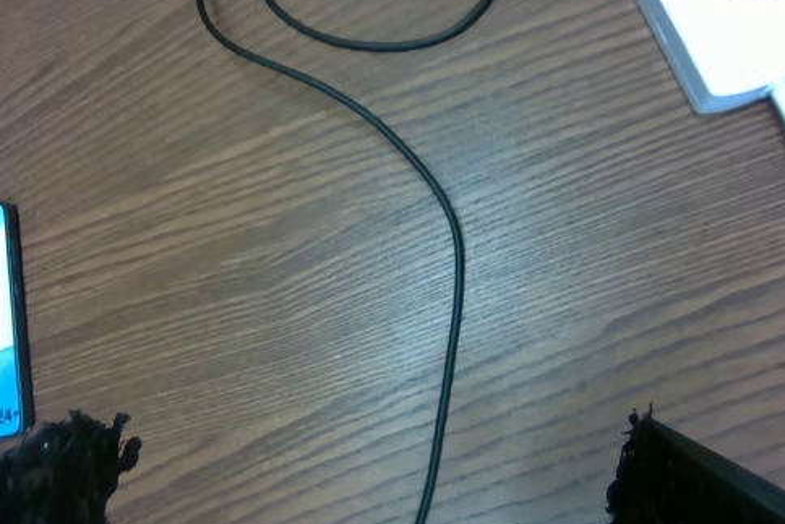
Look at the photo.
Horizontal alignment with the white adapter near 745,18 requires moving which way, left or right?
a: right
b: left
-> a
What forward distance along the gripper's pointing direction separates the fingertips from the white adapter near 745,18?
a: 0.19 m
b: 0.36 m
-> a
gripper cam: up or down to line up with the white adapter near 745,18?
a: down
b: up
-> b
